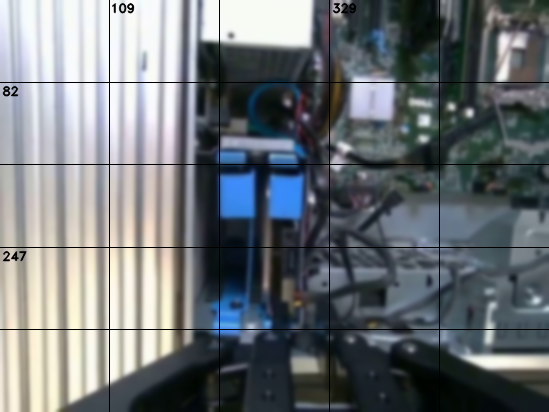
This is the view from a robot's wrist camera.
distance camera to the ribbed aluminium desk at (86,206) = 345 mm
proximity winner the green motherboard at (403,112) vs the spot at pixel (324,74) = the spot at pixel (324,74)
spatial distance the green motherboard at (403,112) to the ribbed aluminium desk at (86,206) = 338 mm
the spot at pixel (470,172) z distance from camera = 358 mm
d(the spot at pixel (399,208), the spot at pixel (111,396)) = 338 mm
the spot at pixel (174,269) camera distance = 360 mm
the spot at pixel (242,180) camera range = 202 mm
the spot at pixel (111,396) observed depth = 82 mm
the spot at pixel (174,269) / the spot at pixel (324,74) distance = 243 mm
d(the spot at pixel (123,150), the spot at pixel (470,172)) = 363 mm
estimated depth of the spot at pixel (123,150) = 345 mm
